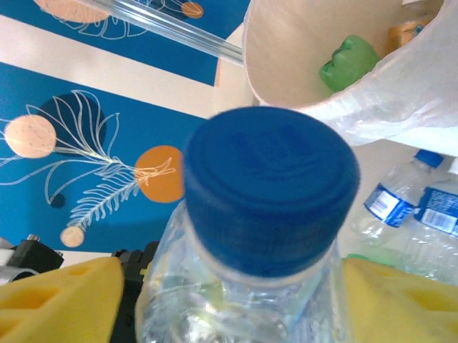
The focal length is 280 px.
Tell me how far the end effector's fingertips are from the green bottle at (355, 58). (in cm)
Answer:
30.9 cm
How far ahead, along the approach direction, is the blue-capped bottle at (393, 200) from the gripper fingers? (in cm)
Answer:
25.8 cm
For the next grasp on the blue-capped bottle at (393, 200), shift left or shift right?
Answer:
right
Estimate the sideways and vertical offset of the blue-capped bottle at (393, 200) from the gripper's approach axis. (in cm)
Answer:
22.5 cm right; 13.6 cm down
